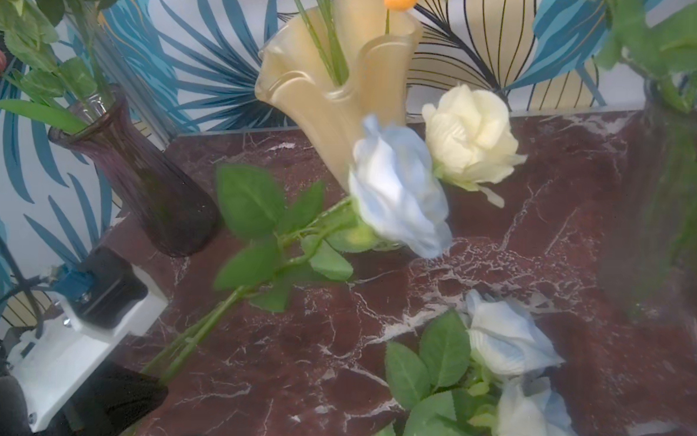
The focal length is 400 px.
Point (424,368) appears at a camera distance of 33.2 centimetres.
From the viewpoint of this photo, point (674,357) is 32.5 centimetres away.
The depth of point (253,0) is 57.5 centimetres.
